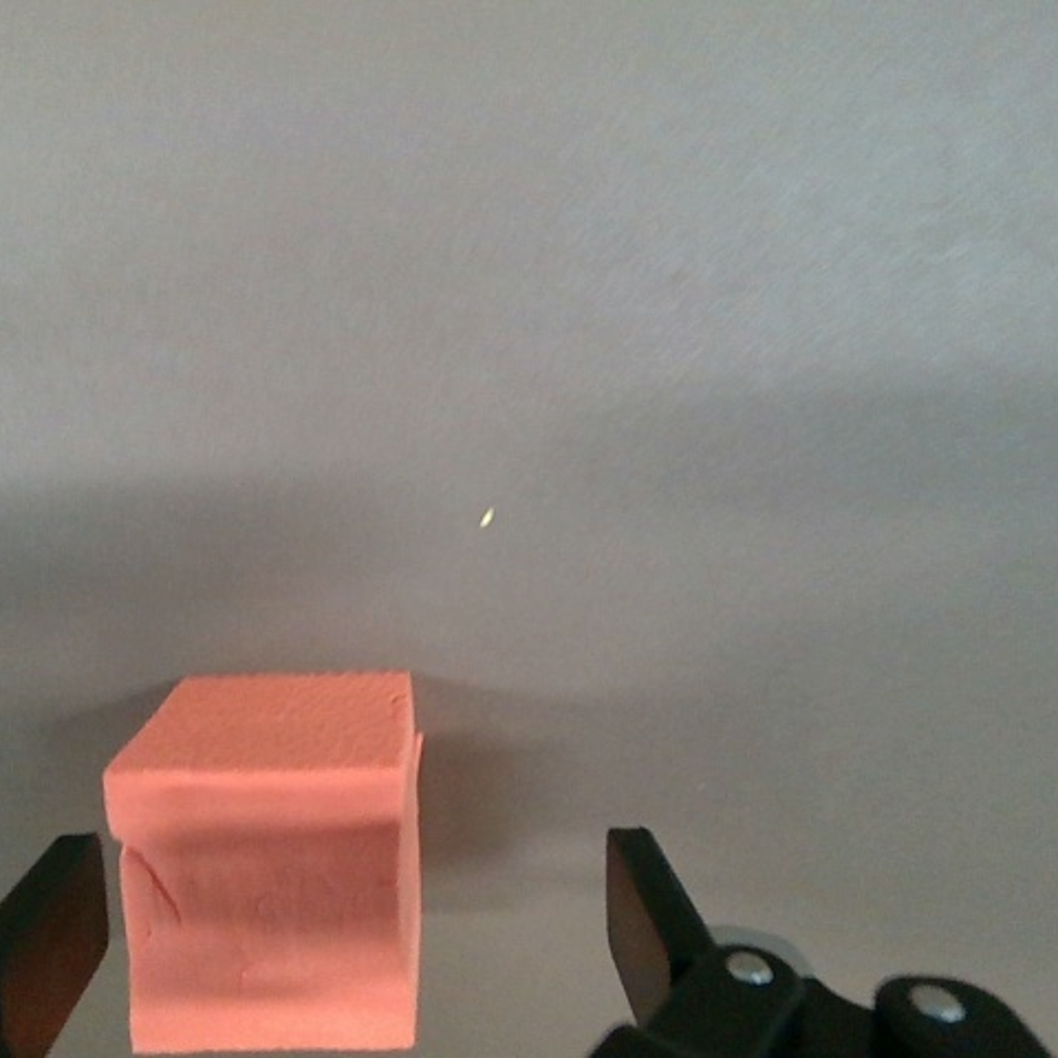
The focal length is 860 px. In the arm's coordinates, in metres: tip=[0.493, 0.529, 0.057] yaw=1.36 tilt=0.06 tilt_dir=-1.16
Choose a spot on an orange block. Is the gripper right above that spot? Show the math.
Orange block: at (272, 882)
Spot straight below the gripper: (357, 842)
Error right in the image ≈ -0.015 m
Error up in the image ≈ -0.003 m
Image right, in the arm's axes = (cos(yaw), sin(yaw)) = (cos(1.36), sin(1.36)) = (0.209, 0.978)
Image up, in the arm's axes = (-sin(yaw), cos(yaw)) = (-0.978, 0.209)
Move = error right · image right + error up · image up = -0.015 · (0.209, 0.978) + (-0.003) · (-0.978, 0.209) = (0.000, -0.015) m
Goal = tip + move = (0.493, 0.529) + (0.000, -0.015) = (0.493, 0.514) m
Distance to move = √(0.000² + (-0.015)²) = 0.015 m
Lined up (within 0.02 m)? 0.015 < 0.02, so yes
